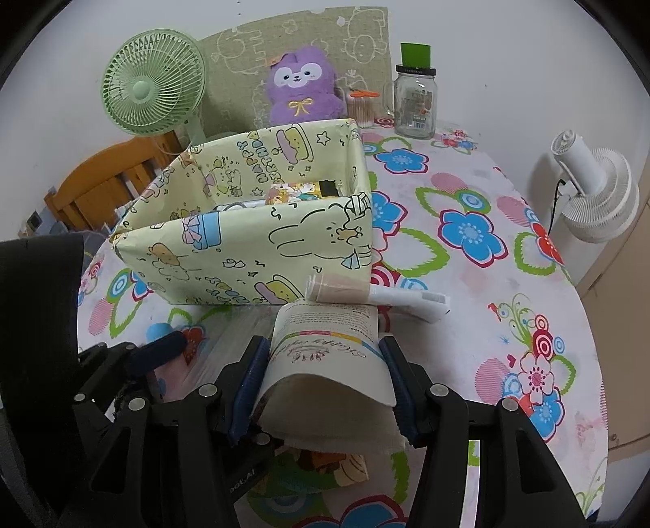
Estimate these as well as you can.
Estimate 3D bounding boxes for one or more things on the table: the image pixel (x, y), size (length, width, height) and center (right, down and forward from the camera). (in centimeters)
1. rolled white plastic packet: [428, 306]; [9.6, 1.4, 5.3]; [3.9, 2.8, 16.2] cm

